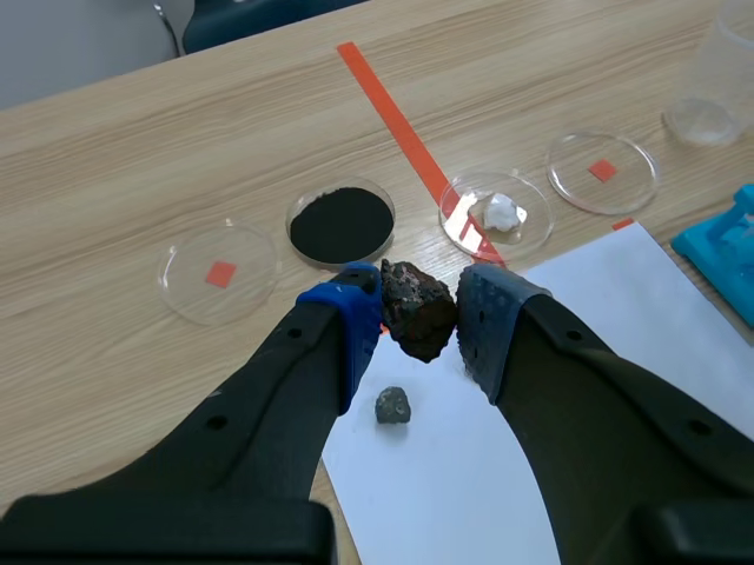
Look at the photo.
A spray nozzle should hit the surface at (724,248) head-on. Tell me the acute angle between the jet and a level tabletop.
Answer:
About 84°
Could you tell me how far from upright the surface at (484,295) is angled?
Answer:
About 12°
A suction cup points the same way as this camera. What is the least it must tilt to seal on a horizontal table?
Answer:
About 30°
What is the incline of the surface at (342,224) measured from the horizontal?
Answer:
About 2°
